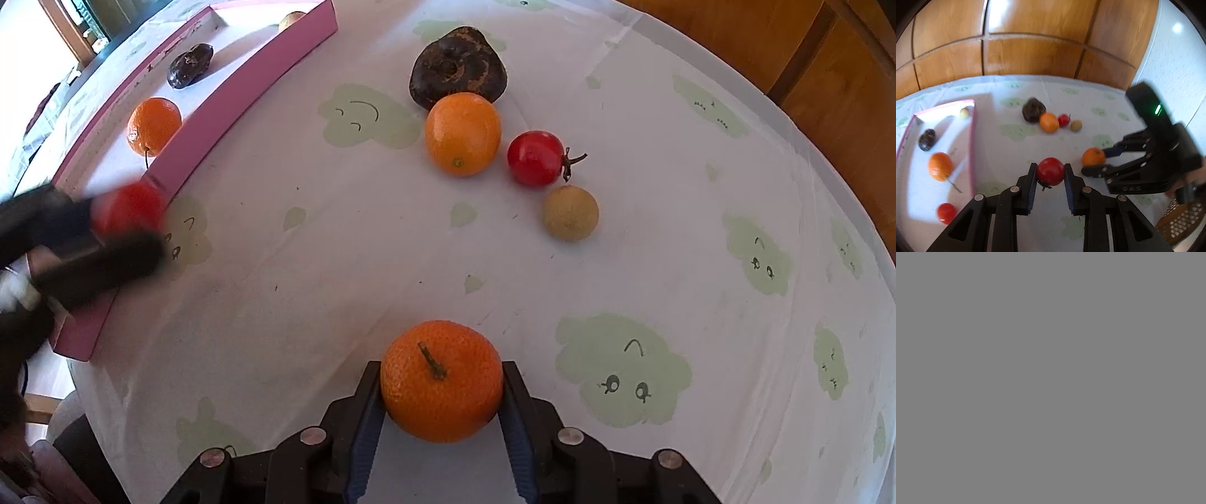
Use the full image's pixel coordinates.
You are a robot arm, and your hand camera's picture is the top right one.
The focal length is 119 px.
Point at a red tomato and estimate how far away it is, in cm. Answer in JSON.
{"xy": [1050, 171], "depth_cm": 10.1}
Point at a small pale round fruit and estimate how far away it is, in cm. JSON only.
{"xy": [964, 113], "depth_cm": 18.7}
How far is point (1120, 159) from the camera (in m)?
0.22
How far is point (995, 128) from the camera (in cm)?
20.7
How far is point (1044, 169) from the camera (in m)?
0.10
